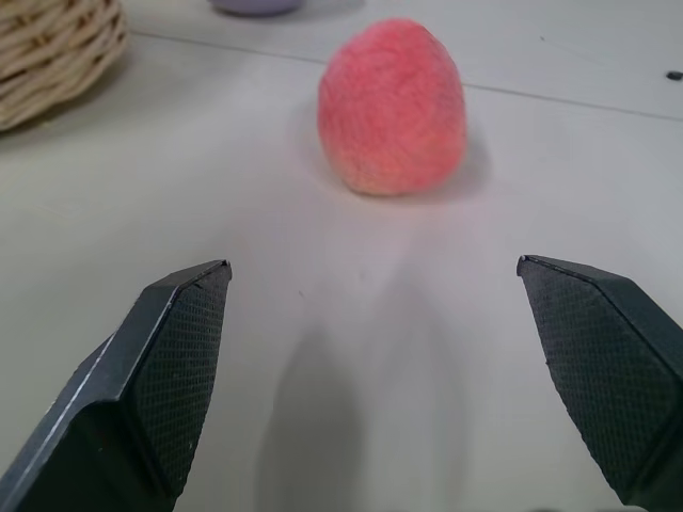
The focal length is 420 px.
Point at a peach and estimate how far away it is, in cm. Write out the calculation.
Position in the image: (393, 106)
Edges: (317, 107), (464, 107)
Apparent size = 464 - 317 = 147 px
Real size ≈ 6.1 cm
Distance = focal length · real size / apparent size = 420 · 6.1 / 147 = 17.4 cm
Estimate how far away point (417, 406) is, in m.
0.123
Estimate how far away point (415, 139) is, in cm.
16.5
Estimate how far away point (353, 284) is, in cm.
15.2
